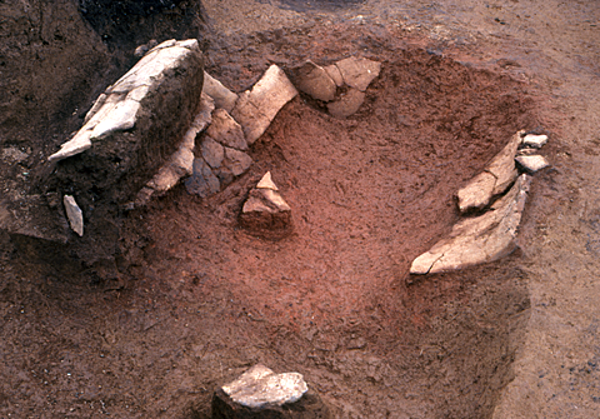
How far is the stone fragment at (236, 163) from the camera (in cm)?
446.1
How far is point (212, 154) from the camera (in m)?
4.340
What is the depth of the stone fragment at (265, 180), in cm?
438.7
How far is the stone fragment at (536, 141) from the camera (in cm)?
428.9
